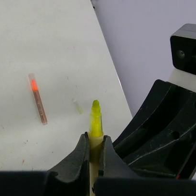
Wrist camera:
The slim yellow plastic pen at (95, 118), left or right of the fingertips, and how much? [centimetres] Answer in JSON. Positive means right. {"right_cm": -0.1}
